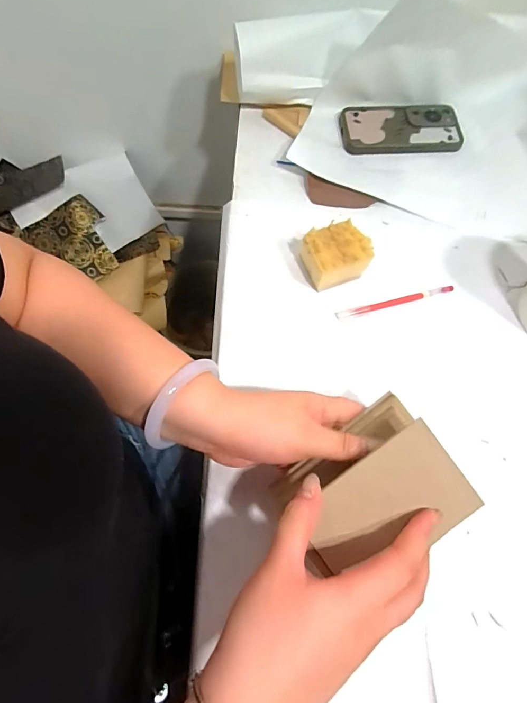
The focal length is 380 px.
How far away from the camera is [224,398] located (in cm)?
30.1

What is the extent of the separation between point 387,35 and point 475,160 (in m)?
0.20

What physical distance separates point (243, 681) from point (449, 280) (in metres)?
0.43

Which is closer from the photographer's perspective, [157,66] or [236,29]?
[236,29]

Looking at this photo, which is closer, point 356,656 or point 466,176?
point 356,656

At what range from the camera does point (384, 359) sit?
1.377 feet

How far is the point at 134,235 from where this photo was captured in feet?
2.62

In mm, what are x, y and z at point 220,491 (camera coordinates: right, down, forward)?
(-40, 132, 361)

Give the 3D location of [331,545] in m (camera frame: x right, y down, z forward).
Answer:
(0.050, 0.143, 0.281)

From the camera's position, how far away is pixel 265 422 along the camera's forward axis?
291 millimetres

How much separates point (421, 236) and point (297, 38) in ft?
1.00

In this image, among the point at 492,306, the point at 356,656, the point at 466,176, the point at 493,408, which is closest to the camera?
the point at 356,656

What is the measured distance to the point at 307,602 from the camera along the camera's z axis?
227 mm

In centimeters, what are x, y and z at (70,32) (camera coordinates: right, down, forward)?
(-24.7, -40.9, 48.9)

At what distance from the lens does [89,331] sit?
30.6cm

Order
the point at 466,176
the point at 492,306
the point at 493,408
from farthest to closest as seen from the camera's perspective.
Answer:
the point at 466,176
the point at 492,306
the point at 493,408

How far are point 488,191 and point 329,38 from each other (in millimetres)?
289

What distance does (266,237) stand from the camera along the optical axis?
46.6 centimetres

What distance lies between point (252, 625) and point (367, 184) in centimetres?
48.8

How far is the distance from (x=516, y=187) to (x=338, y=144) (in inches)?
9.52

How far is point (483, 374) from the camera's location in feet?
1.38

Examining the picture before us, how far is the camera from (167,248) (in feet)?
2.74

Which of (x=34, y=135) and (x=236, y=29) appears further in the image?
(x=34, y=135)
